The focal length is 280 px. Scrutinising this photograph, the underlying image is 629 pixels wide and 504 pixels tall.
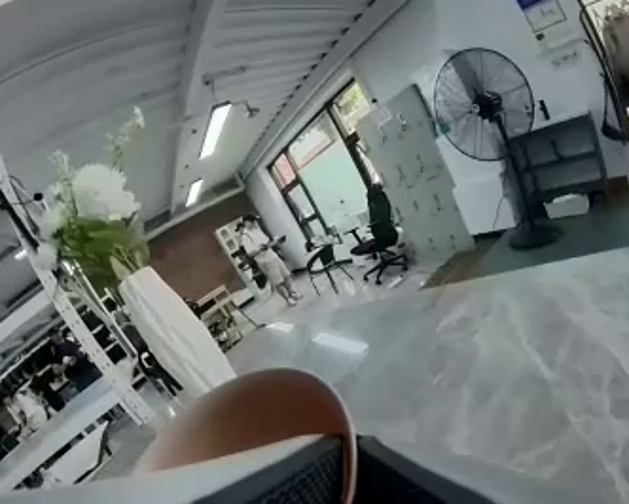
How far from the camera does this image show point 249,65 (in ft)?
9.618

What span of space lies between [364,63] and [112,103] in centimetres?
269.1

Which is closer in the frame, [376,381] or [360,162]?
[376,381]

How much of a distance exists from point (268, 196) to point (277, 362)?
17.915 feet

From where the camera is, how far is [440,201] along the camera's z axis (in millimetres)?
2796

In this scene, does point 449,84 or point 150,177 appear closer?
point 449,84

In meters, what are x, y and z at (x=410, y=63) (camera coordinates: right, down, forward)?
(0.952, -2.044, 2.746)

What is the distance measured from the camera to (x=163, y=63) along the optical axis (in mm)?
2180

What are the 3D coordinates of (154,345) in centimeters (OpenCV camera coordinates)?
(-19.6, 10.7, 31.8)

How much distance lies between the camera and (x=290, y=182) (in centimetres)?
553.3

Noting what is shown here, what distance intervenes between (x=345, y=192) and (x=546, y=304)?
187.81 inches

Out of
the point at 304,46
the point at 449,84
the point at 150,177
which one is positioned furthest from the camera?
the point at 150,177

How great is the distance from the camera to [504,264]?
178.0 cm

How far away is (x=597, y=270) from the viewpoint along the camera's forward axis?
8.04 inches

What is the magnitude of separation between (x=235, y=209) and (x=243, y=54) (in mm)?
3404

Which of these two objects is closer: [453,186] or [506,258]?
[506,258]

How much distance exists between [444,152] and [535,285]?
263.0 cm

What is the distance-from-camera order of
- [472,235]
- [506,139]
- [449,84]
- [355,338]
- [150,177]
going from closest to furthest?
[355,338] → [506,139] → [449,84] → [472,235] → [150,177]

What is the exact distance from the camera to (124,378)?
90.5cm

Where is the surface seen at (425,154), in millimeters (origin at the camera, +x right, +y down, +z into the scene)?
(1076, -999, 2704)

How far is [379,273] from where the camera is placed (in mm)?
3711

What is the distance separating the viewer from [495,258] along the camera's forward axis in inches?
75.95

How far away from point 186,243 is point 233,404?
5.852 metres
